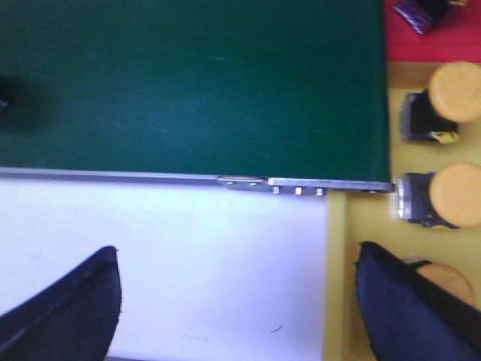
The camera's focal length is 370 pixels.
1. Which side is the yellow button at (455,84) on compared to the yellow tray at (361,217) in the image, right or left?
right
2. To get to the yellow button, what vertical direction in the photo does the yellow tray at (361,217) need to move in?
up
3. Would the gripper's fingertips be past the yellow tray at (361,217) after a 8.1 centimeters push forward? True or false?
false
